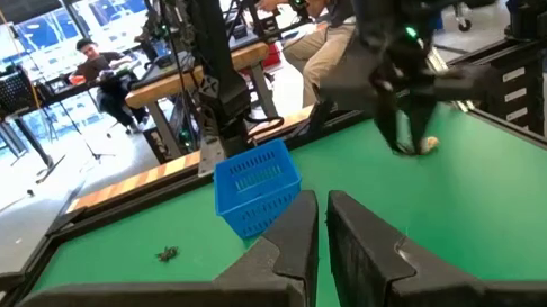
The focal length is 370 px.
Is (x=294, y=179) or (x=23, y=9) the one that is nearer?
(x=294, y=179)

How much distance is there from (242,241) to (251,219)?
0.04 metres

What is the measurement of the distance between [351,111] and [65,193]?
294.1 centimetres

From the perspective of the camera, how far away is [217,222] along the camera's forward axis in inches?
21.41

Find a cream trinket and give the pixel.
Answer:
[426, 144]

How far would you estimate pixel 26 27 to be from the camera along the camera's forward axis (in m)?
3.30

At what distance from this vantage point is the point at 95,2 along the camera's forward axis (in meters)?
3.38

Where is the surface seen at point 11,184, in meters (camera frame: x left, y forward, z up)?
(2.431, 3.456, -0.292)

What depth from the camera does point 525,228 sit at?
0.34m

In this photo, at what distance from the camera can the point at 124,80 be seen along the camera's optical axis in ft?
11.07

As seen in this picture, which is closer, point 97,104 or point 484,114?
point 484,114

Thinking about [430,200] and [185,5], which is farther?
[185,5]

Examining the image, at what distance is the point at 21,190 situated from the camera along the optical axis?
3.33 m

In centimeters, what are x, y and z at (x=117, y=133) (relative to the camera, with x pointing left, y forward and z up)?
(158.1, 375.1, 20.7)

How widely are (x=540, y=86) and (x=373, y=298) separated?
0.78m

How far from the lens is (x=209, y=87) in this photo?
2.010 feet

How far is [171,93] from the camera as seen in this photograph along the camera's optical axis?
5.881ft

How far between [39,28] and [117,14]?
0.68 metres
